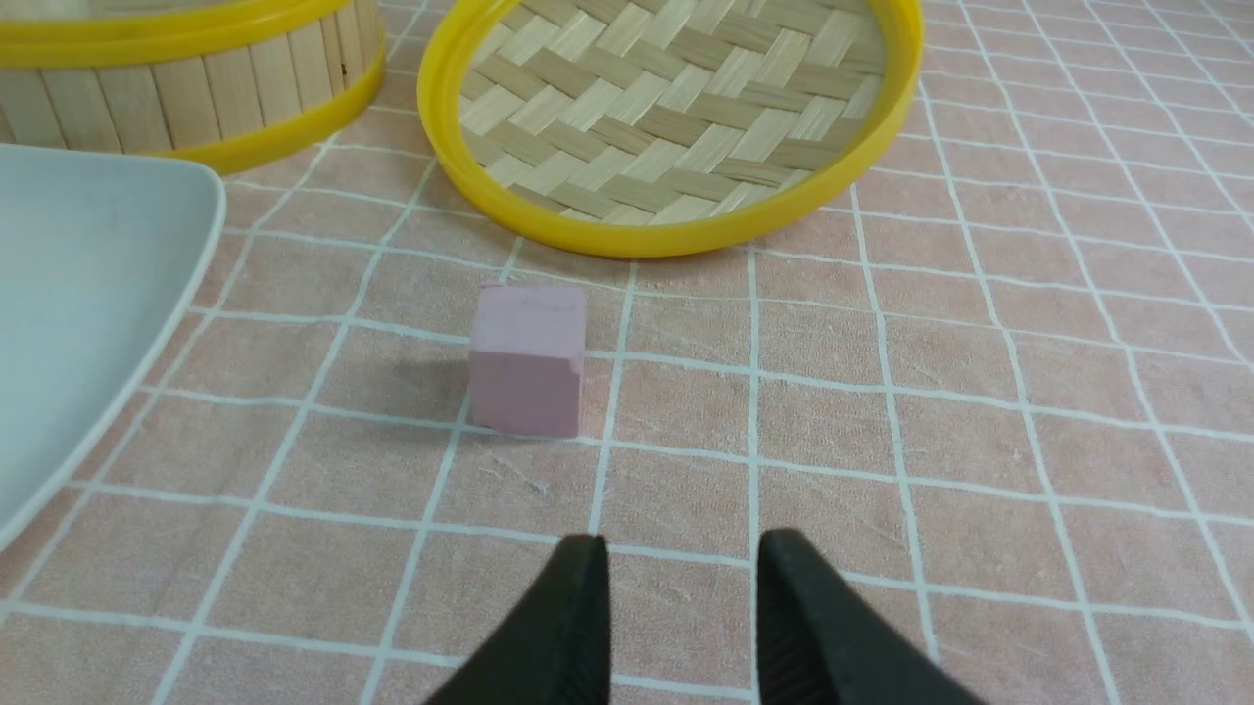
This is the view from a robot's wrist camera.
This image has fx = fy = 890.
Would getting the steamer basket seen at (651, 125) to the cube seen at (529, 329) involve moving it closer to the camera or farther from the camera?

closer

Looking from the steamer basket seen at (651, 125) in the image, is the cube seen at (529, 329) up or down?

down

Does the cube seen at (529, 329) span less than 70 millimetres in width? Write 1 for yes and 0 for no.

1

